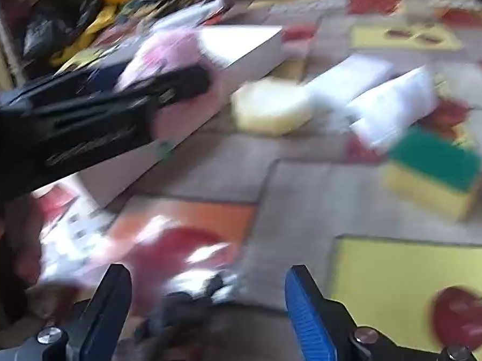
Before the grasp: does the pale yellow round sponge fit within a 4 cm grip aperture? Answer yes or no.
No.
